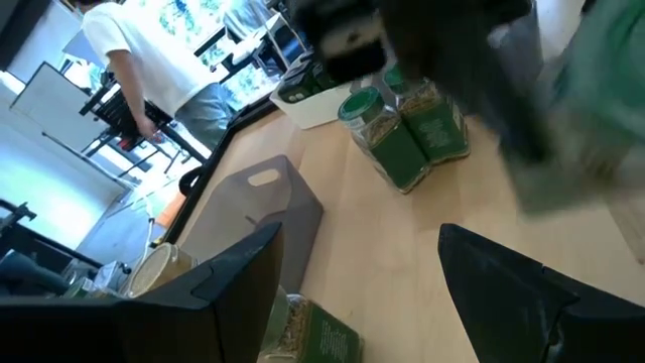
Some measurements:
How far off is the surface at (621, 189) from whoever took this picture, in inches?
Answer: 8.7 inches
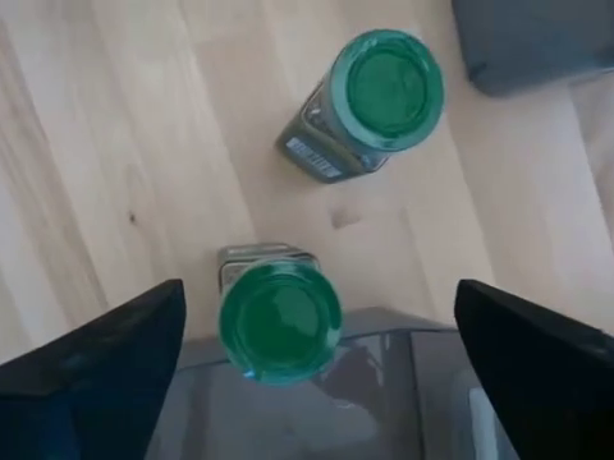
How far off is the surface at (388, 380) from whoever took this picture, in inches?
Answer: 10.7 inches
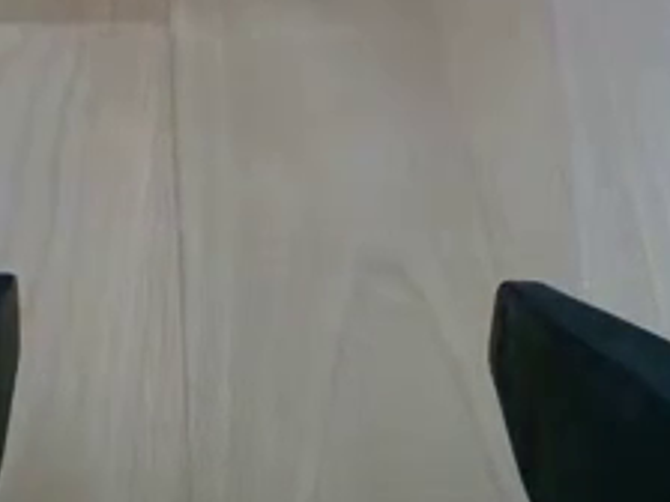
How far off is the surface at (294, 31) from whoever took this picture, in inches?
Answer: 6.6 inches
